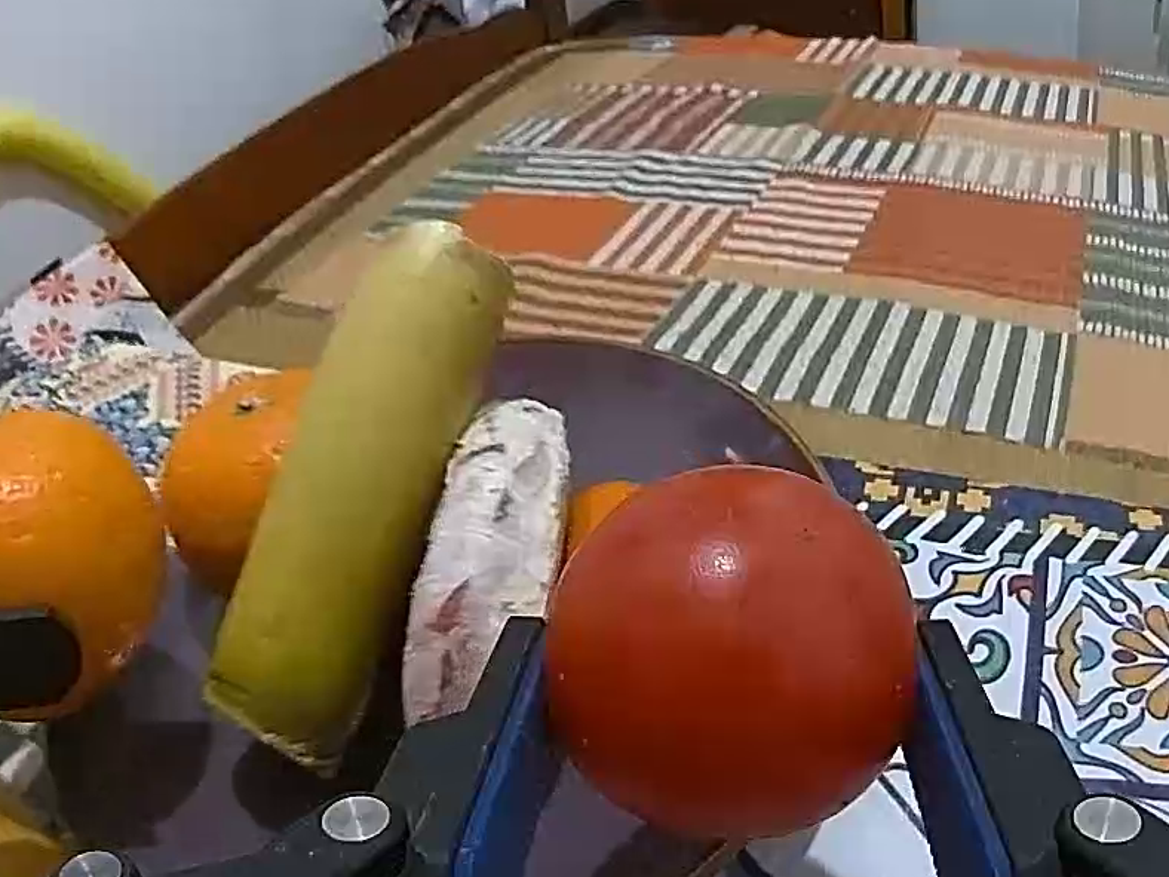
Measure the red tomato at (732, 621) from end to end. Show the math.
True size: about 4.6 cm
Edge pixels: (732, 465), (732, 840)
Apparent size = 840 - 465 = 375 px
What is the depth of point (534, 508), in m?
0.170
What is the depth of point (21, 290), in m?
1.101
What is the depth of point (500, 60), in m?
1.208
